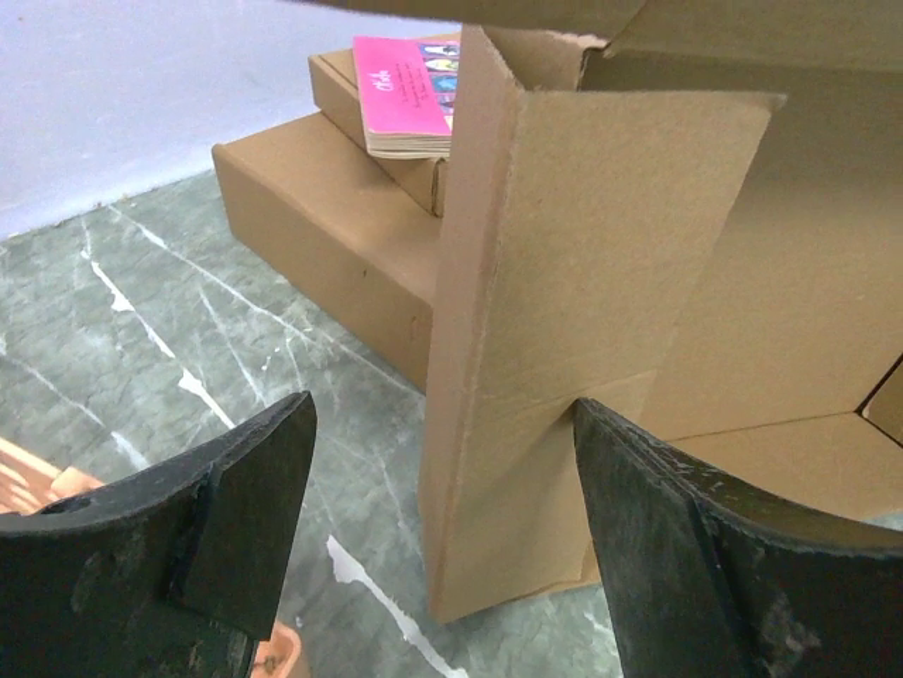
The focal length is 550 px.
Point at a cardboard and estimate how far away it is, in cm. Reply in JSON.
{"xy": [308, 201], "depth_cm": 27.9}
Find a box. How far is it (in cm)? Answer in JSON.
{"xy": [333, 78], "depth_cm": 30.7}
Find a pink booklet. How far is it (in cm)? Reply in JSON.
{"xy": [405, 76], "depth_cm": 29.8}
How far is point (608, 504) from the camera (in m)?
0.113
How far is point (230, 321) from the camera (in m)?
0.301
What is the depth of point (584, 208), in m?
0.105
